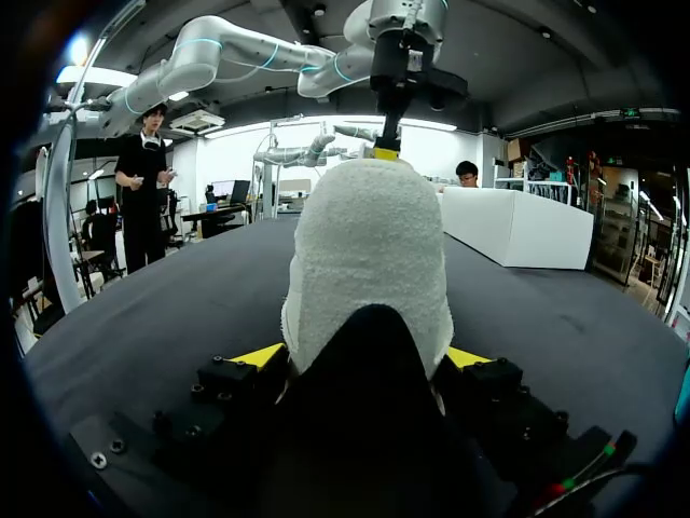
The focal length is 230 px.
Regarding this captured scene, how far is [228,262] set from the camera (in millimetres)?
331

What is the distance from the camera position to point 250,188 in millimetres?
1991

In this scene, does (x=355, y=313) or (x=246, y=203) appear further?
(x=246, y=203)

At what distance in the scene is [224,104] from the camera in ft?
11.945

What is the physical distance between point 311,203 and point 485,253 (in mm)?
439

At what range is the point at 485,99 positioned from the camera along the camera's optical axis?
348.0cm

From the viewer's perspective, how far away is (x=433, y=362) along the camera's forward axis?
3.44 inches

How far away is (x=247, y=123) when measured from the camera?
153.36 inches

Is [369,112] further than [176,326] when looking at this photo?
Yes

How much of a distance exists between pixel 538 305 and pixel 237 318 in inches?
13.23

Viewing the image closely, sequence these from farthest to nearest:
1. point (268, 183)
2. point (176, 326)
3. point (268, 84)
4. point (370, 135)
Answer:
point (268, 84)
point (268, 183)
point (370, 135)
point (176, 326)

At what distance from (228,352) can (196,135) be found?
20.552ft

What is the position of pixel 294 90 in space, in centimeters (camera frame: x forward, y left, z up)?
(374.2, 146.1, 387.1)

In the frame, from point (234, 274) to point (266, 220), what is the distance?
0.615m

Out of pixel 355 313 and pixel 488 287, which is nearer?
pixel 355 313

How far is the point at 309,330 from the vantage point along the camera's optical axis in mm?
79

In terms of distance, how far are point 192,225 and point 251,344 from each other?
5607mm

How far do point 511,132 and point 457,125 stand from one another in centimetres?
129.1

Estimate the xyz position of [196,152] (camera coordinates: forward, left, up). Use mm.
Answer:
(4033, 4106, 2820)

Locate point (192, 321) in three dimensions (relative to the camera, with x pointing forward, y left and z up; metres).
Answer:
(0.167, 0.160, -0.053)

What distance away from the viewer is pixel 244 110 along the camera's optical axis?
3.788 metres

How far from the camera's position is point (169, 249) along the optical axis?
3155 millimetres

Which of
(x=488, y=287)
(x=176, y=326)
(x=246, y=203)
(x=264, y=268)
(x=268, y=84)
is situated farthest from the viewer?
(x=268, y=84)
